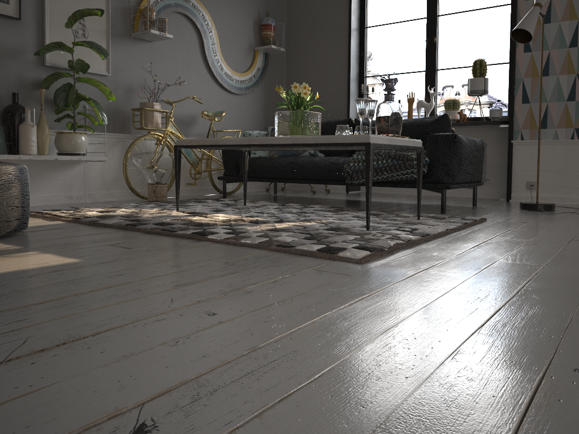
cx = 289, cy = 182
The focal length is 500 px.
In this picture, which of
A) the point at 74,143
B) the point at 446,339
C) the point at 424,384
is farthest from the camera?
the point at 74,143

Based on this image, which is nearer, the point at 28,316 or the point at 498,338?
the point at 498,338

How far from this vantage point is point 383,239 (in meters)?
2.20

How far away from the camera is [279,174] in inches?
173

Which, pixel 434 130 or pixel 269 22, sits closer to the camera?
pixel 434 130

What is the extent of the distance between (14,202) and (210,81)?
10.9 feet

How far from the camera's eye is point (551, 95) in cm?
467

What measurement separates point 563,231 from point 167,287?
2.28m

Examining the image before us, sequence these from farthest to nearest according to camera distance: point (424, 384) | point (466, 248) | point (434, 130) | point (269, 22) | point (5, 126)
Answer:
point (269, 22), point (434, 130), point (5, 126), point (466, 248), point (424, 384)

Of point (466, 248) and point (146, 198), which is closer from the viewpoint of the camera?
point (466, 248)

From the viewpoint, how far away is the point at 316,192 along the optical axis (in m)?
5.88

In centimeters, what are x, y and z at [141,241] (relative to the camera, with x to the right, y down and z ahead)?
(-66, 26, 224)

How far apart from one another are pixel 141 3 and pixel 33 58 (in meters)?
1.19

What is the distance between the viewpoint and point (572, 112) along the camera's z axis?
4.57 m

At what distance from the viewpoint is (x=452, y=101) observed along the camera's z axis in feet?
17.3

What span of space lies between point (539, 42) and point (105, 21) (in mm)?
3956

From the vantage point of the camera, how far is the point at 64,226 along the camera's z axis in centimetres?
271

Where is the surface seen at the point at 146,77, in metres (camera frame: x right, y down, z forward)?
(-1.34, -0.99, 4.68)

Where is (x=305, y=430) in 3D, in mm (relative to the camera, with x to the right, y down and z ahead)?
(21, 339, 684)

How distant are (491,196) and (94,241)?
14.0 ft

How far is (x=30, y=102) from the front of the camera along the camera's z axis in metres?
3.82

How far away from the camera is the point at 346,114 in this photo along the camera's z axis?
5939 mm

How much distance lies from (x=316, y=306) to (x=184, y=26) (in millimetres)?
4373
